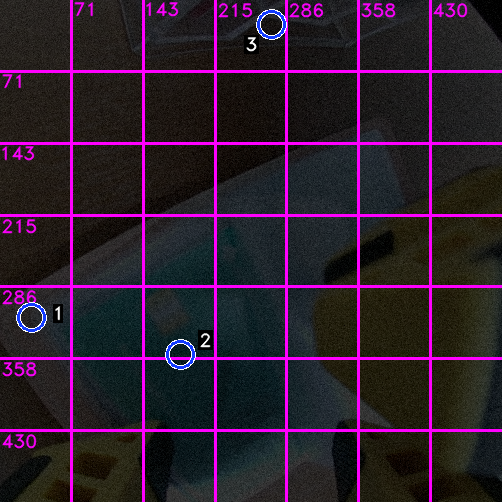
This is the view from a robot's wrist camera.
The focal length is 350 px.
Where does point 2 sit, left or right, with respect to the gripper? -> left
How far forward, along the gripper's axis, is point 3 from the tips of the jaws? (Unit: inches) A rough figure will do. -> 3 in
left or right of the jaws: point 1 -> left
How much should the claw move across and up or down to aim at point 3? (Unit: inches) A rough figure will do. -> right by 0 in, then up by 4 in
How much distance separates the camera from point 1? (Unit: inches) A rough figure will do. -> 3 in
